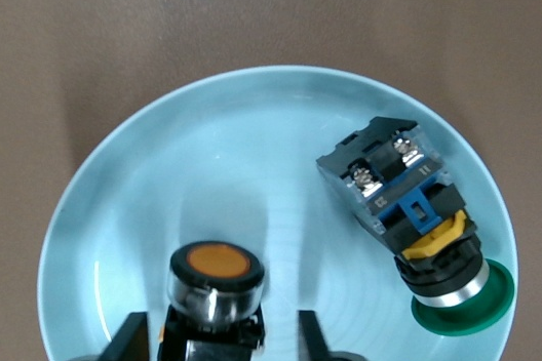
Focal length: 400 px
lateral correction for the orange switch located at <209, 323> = 0.4 cm to the left.
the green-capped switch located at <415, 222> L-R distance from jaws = 6.4 cm to the right.
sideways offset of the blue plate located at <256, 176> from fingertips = 1.3 cm to the right.
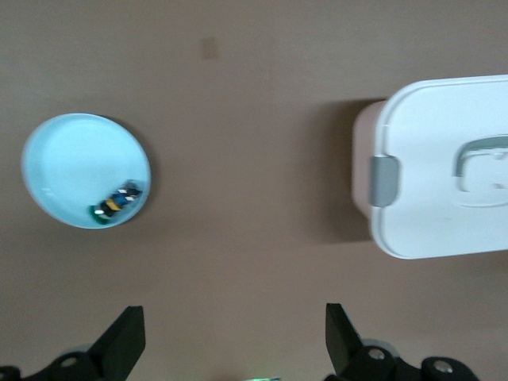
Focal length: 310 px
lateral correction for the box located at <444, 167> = 25.2 cm to the right.
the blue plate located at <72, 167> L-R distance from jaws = 28.6 cm to the left.
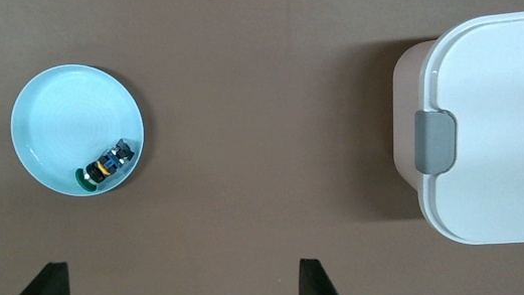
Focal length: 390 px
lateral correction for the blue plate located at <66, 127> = 19.5 cm to the left.
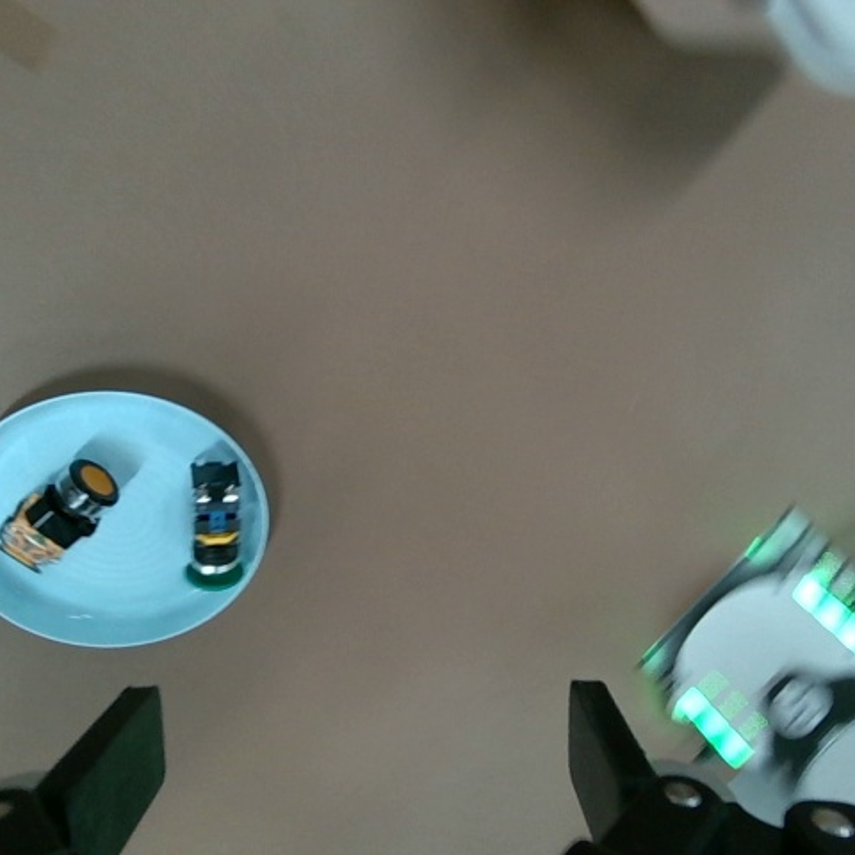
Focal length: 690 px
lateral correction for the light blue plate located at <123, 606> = 18.9 cm to the left.
